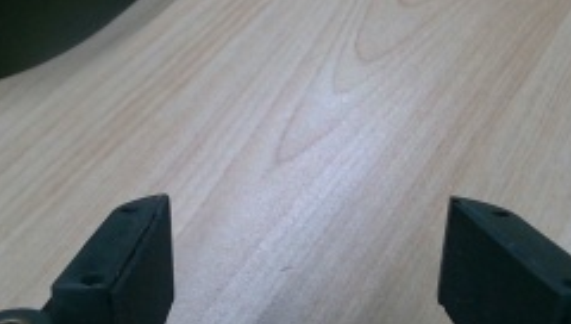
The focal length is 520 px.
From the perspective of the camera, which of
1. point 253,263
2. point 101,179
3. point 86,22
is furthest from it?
point 86,22

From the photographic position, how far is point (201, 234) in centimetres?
13.6

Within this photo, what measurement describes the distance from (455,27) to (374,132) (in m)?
0.051

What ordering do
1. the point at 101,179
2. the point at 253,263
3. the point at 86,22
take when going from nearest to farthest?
the point at 253,263
the point at 101,179
the point at 86,22

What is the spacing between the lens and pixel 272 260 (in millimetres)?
130

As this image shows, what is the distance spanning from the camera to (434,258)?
12.6cm

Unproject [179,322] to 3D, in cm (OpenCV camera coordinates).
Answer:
(-2.6, 3.9, 12.2)

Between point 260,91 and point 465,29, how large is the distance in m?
0.069

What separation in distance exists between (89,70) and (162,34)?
29 mm

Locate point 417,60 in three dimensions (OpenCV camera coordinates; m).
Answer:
(0.041, -0.031, 0.167)

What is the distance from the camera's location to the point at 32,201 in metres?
0.150

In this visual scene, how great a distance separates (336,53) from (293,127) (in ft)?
0.108

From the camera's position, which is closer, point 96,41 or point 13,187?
point 13,187

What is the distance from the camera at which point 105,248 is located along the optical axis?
0.255 ft

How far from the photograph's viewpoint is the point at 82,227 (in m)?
0.142

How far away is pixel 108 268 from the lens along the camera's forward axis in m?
0.072

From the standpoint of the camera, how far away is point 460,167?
0.141 meters

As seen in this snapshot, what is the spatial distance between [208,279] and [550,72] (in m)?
0.115

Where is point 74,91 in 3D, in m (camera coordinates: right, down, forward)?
(-0.072, -0.024, 0.176)

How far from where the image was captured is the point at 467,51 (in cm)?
16.6

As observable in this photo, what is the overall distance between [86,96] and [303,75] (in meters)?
0.073

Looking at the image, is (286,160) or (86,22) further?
(86,22)

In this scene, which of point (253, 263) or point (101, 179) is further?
point (101, 179)
